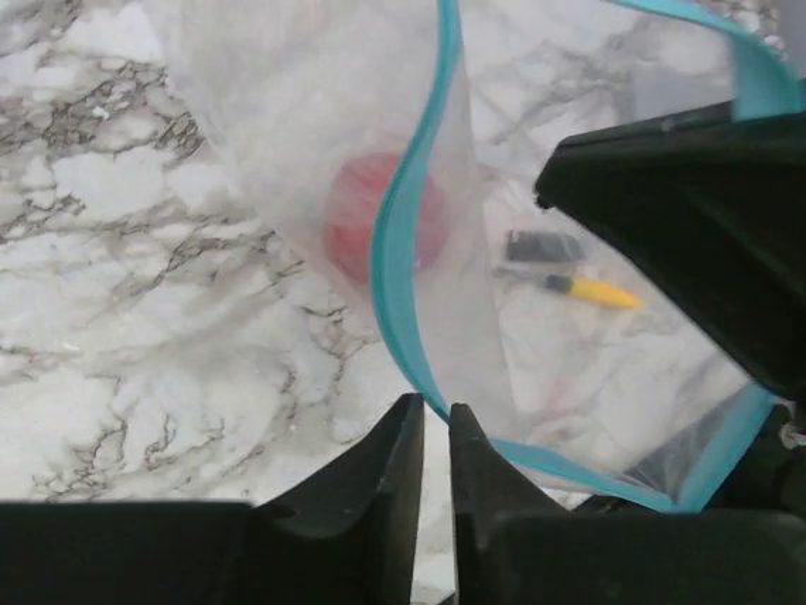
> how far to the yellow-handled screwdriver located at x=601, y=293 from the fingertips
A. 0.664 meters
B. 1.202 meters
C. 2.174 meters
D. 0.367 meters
D.
